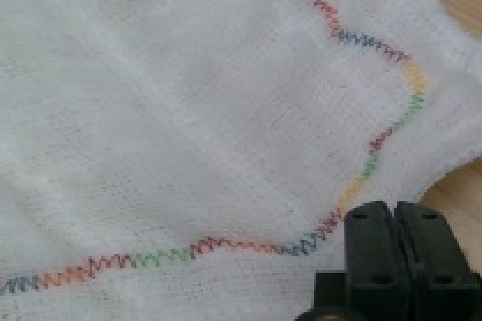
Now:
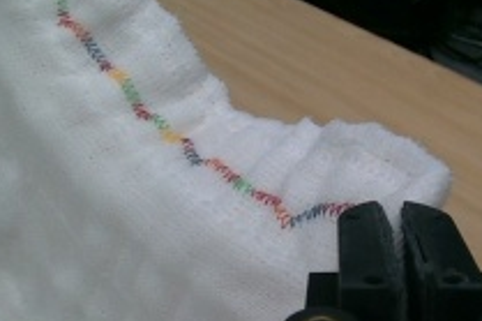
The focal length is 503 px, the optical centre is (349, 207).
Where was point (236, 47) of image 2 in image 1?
out of view
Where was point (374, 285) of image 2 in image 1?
on the gripper
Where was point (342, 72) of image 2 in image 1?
out of view
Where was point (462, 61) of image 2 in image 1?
out of view
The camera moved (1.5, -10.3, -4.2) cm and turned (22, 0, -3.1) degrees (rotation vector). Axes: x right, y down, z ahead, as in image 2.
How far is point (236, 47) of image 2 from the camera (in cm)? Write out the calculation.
In image 1: out of view, so can't triangulate
Depth: about 45.1 cm
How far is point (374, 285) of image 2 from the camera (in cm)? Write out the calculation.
In image 1: it moves with the camera, so can't triangulate
Depth: about 7.4 cm
